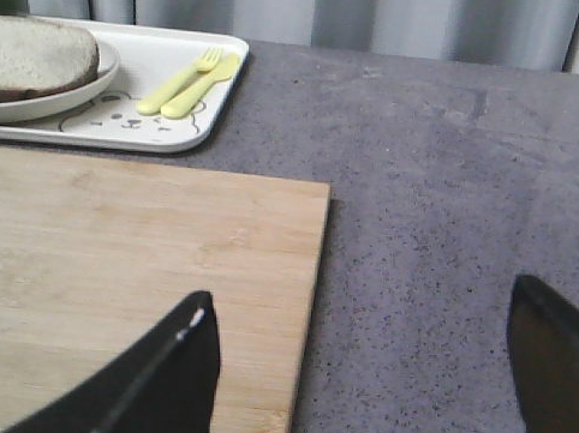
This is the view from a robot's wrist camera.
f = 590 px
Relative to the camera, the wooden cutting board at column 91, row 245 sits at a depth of 36 centimeters.
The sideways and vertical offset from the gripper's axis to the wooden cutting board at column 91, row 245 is 17 centimeters left and 10 centimeters down.
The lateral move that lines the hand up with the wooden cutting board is 17 centimeters left.
